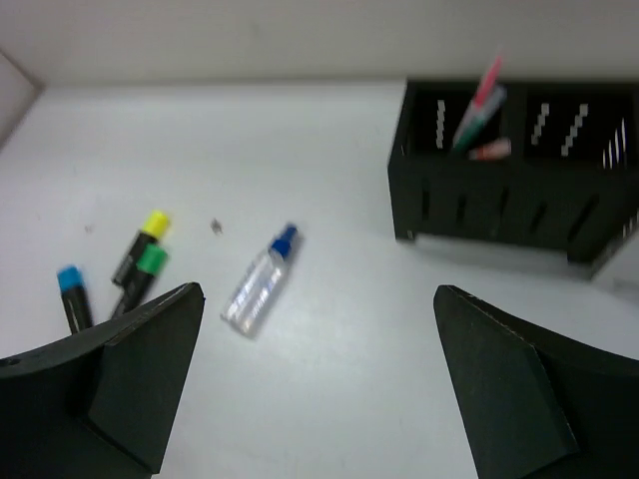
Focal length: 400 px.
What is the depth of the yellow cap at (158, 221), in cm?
49.2
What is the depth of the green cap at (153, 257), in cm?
47.1
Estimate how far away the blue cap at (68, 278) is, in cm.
48.7
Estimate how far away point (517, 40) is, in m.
0.462
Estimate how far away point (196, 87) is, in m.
0.646
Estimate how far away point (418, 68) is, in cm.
52.7
